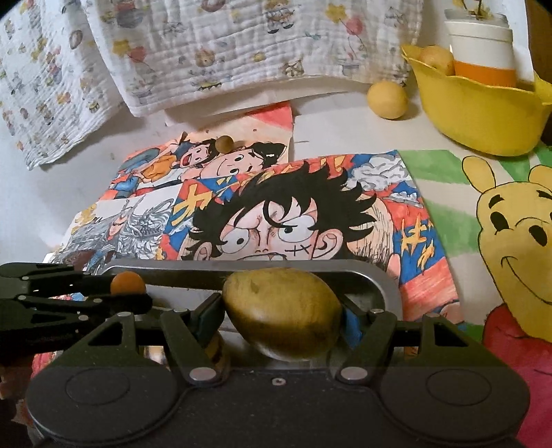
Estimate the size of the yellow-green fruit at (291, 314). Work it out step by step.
Real span: about 5.3 cm
Edges: (228, 314), (341, 314)
Apparent span = 341 - 228 = 113 px
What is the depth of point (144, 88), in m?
0.293
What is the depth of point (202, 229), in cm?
25.8
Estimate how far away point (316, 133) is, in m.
0.330
